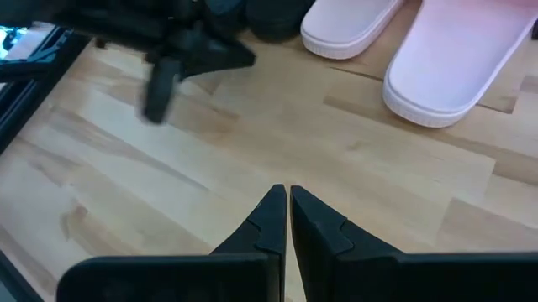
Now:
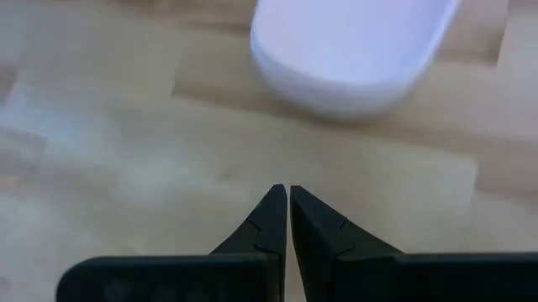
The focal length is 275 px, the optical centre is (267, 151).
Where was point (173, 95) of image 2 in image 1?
[322, 103]
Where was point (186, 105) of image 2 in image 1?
[330, 109]
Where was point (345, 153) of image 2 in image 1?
[421, 146]
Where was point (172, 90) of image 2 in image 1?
[323, 100]
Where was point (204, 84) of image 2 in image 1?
[342, 100]
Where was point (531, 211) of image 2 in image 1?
[519, 188]
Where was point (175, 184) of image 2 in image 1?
[319, 149]
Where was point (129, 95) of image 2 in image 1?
[295, 98]
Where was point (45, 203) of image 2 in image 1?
[232, 148]
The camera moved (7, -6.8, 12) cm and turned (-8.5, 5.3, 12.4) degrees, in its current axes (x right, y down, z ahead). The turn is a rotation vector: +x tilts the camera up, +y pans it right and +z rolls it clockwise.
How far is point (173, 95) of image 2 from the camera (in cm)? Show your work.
Same point in image 1: (322, 103)
Lens distortion: small
Without the rotation = (322, 103) rotated by (8.5, -5.3, -12.4) degrees = (281, 52)
Parallax in x = 281 - 173 = 108 px
Pixels from centre = 281 - 267 = 14 px
Depth = (focal length × move right - pixels from centre × move ahead) / parallax = (275 × 7 - 14 × 12) / 108 = (1925 - 168) / 108 = 1757 / 108 = 16.3 cm
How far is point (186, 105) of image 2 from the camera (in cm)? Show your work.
Same point in image 1: (330, 109)
Lens distortion: small
Without the rotation = (330, 109) rotated by (8.5, -5.3, -12.4) degrees = (291, 57)
Parallax in x = 291 - 186 = 105 px
Pixels from centre = 291 - 267 = 24 px
Depth = (focal length × move right - pixels from centre × move ahead) / parallax = (275 × 7 - 24 × 12) / 105 = (1925 - 288) / 105 = 1637 / 105 = 15.6 cm
